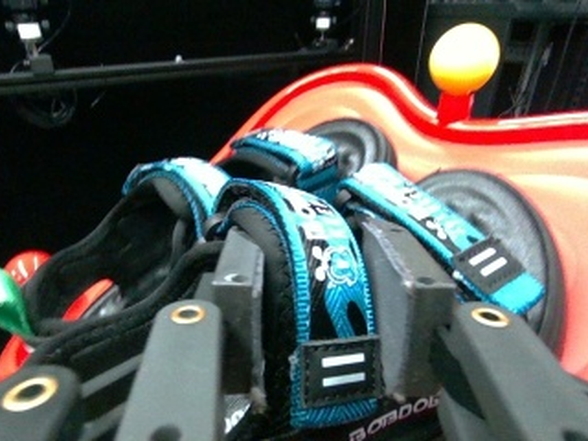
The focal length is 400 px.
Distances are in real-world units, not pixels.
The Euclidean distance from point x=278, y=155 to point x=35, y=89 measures 0.958 metres.
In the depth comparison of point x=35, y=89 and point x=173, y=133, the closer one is point x=35, y=89.
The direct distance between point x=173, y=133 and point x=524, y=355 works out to 1.221 metres.
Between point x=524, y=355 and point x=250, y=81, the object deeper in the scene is point x=250, y=81.
